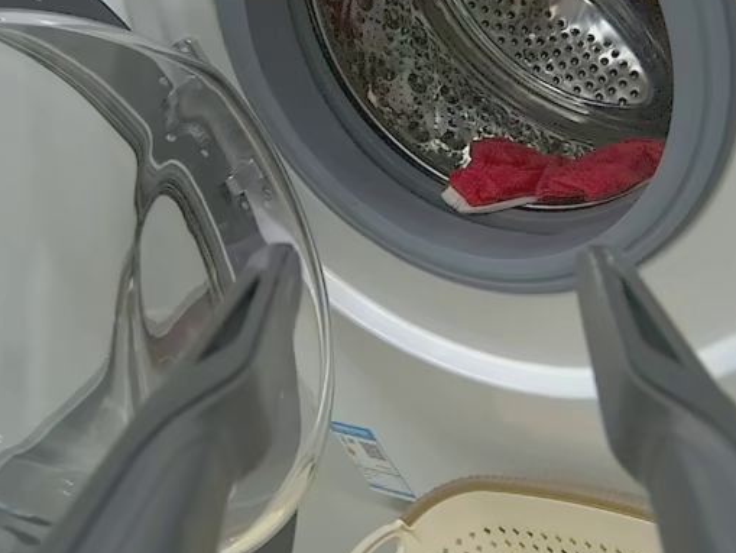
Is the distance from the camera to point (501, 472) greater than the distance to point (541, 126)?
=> no
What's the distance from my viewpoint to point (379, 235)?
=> Maybe 511 mm.
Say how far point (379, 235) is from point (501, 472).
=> Just about 228 mm.
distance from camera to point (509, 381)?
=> Somewhere near 503 mm.
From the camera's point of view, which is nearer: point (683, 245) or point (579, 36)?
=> Point (683, 245), I think.
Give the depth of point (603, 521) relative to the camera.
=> Roughly 497 mm.
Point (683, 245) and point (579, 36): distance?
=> Roughly 415 mm in a straight line.
